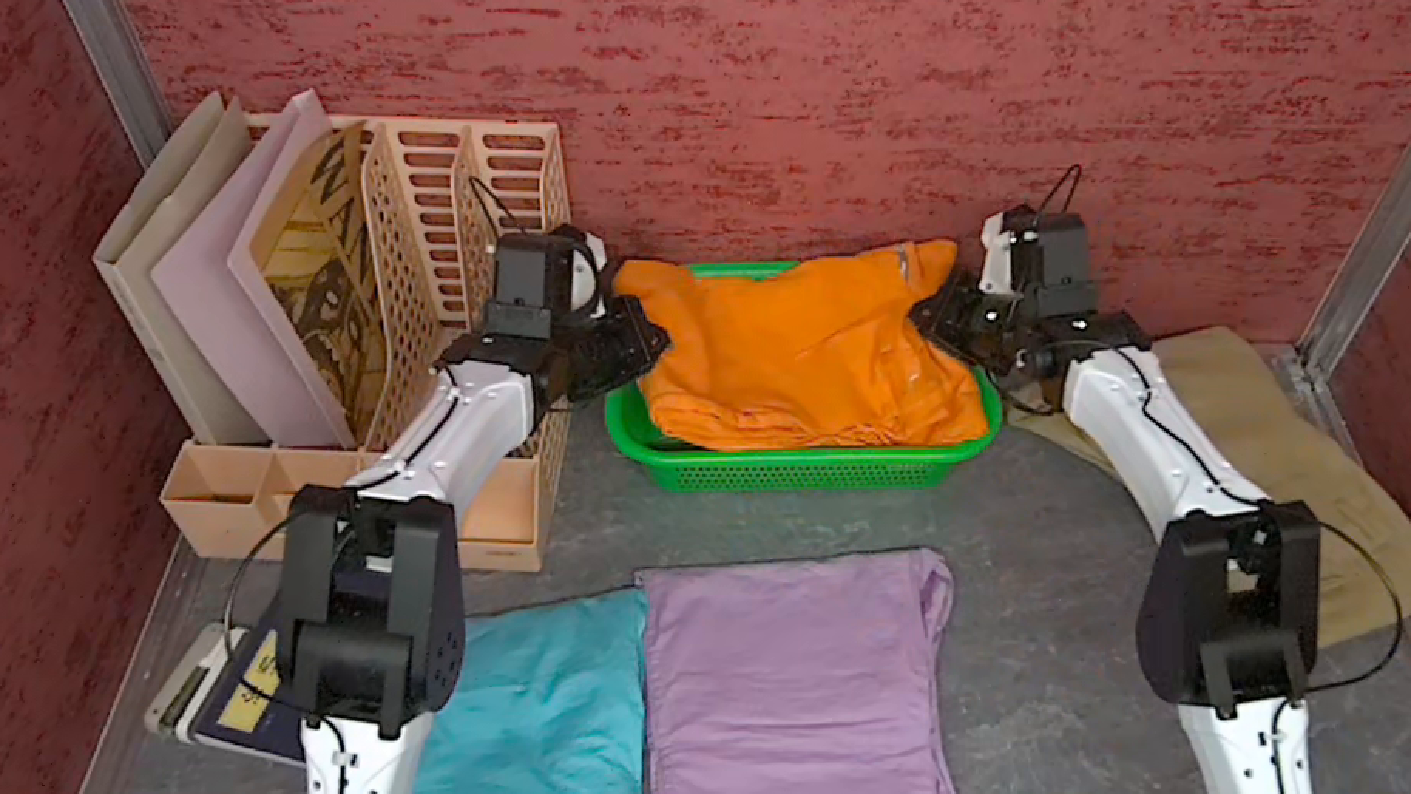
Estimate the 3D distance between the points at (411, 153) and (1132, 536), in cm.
78.9
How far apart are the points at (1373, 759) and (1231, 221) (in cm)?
53.3
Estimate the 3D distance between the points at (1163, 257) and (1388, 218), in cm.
20.9
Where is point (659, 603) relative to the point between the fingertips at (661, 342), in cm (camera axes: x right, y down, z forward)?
0.2, 24.1, -5.2
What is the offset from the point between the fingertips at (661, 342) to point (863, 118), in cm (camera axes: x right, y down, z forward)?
19.0, -20.7, -1.9
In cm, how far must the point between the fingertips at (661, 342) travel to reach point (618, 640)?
28.5
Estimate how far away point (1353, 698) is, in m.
0.975
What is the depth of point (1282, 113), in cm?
104.2
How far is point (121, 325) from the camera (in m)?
0.907
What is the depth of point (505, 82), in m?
1.015
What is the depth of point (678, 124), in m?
1.054
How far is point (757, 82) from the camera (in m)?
1.013
